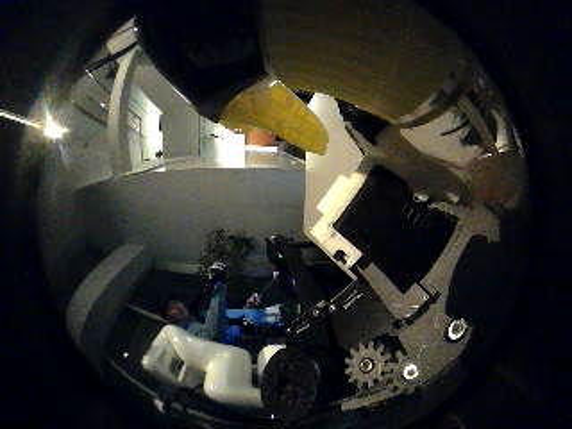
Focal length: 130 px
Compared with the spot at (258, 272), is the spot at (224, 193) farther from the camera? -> Nope.
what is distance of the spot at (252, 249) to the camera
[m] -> Approx. 2.14 m.
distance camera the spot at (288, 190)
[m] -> Approx. 1.89 m.
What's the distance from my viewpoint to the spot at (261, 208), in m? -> Approx. 1.92 m.
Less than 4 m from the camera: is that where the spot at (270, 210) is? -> Yep.
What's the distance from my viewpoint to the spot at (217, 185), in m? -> Approx. 1.71 m.
